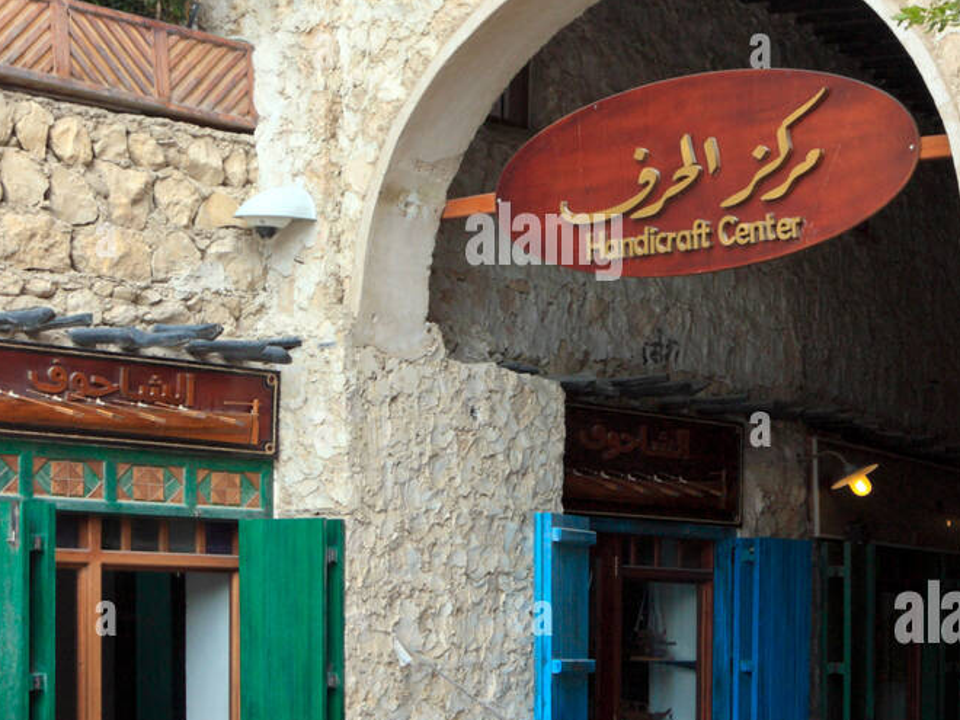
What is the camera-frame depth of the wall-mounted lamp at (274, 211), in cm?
973.4
